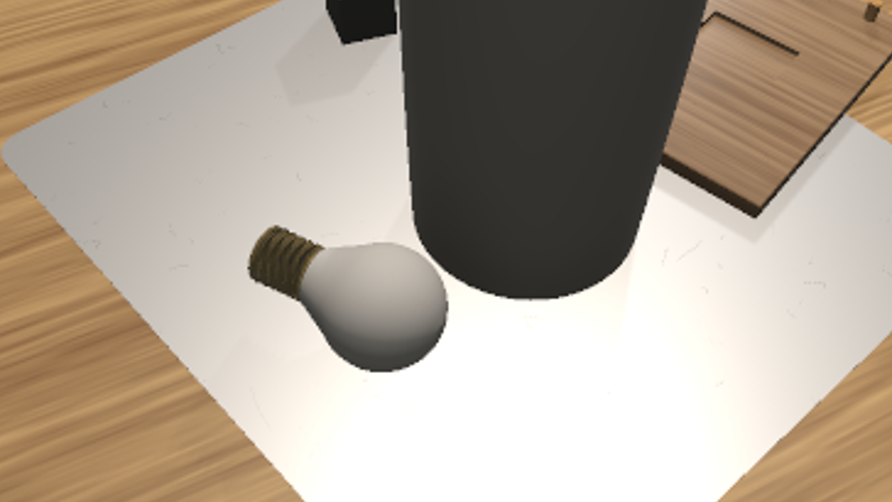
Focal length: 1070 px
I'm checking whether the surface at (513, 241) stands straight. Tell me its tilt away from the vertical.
2°
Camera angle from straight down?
39°
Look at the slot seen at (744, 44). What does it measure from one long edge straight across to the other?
0.029 m
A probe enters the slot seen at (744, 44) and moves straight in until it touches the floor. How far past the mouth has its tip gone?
0.003 m
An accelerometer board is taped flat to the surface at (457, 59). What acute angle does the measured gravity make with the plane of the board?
1°
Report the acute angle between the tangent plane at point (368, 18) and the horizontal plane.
90°
